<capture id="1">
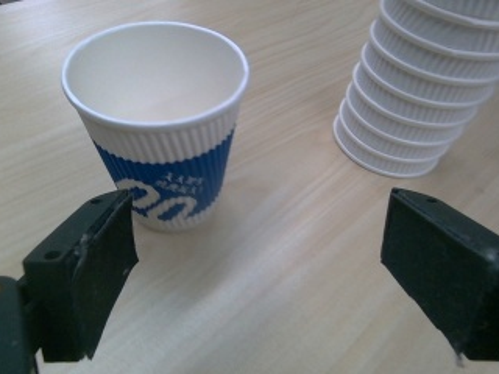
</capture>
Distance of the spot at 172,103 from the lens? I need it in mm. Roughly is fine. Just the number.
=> 191
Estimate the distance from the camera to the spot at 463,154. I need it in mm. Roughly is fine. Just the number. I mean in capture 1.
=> 263
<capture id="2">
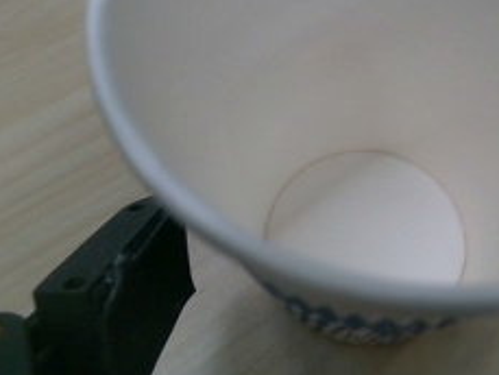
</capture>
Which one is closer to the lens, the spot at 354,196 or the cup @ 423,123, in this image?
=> cup @ 423,123
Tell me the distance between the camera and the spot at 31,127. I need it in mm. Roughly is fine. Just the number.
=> 170
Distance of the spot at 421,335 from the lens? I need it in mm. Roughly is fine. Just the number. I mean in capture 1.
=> 176
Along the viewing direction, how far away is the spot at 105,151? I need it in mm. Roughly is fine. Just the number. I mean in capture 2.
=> 162
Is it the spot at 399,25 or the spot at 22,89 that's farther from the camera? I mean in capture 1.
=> spot at 22,89
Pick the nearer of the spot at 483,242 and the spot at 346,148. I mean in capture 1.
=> spot at 483,242
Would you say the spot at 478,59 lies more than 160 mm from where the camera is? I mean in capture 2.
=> no
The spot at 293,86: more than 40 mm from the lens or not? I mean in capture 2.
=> yes
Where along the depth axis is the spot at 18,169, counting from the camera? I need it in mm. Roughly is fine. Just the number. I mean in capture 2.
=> 164
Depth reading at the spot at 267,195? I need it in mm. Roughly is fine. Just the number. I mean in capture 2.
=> 124
